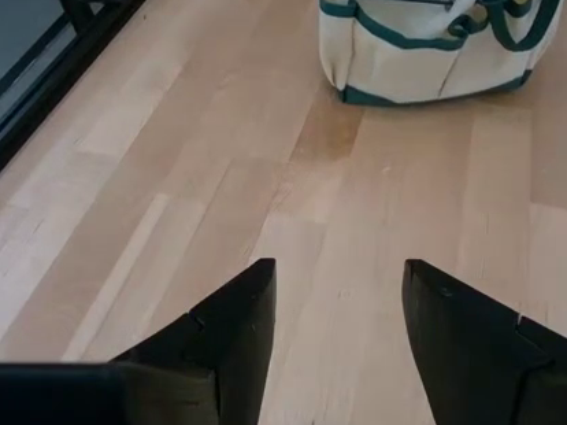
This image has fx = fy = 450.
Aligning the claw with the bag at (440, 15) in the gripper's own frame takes 4 inches to the right and 3 inches up.
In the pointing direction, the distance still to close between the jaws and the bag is 9 inches.
